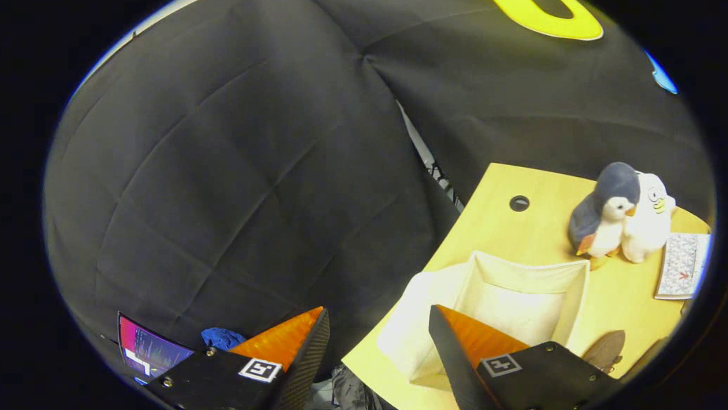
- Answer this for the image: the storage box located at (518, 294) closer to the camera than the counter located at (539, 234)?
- Yes
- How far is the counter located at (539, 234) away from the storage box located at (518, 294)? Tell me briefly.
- It's about 17.9 centimeters.
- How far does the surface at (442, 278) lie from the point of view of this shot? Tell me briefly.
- I'd say 48.0 centimeters.
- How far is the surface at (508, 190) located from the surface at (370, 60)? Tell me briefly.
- Looks like 69.4 centimeters.
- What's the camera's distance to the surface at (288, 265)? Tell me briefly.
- It's about 75.6 centimeters away.
